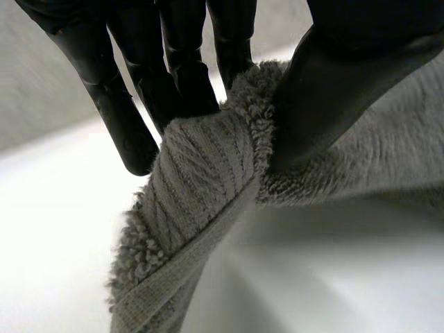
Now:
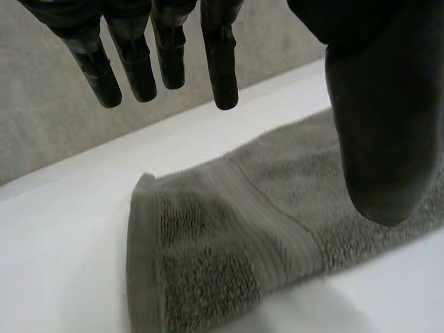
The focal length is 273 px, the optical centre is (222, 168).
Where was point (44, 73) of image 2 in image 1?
out of view
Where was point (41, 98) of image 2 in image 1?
out of view
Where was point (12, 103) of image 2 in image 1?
out of view
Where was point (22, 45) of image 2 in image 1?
out of view
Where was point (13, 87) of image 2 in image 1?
out of view
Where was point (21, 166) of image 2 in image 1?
out of view
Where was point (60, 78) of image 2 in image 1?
out of view
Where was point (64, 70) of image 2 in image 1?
out of view
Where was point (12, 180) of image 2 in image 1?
out of view
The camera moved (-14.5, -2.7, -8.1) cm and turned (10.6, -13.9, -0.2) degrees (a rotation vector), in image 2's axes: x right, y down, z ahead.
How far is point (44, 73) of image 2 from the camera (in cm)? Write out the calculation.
Match in image 1: out of view, so can't triangulate
Depth by eye ≈ 58.1 cm
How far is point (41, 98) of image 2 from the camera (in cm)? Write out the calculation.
Match in image 1: out of view, so can't triangulate
Depth by eye ≈ 58.8 cm
